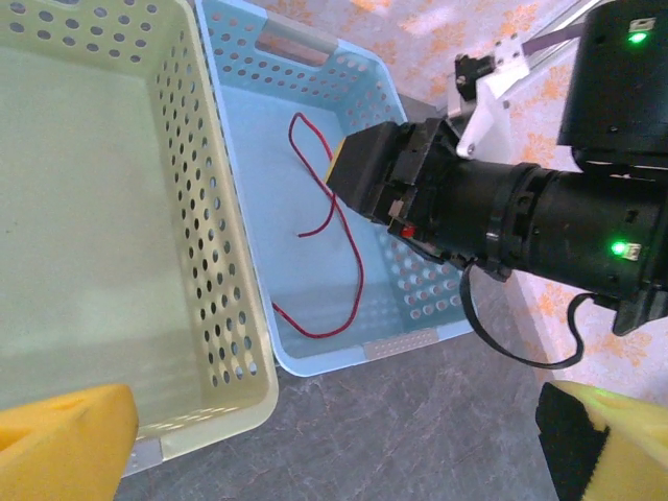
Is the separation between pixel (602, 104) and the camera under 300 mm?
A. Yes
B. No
A

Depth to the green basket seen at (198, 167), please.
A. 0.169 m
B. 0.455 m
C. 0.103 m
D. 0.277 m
D

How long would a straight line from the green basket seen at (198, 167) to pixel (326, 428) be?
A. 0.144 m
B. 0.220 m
B

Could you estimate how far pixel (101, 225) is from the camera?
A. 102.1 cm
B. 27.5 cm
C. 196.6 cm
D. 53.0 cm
B

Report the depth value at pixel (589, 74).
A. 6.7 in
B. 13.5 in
A

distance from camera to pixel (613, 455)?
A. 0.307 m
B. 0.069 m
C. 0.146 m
B

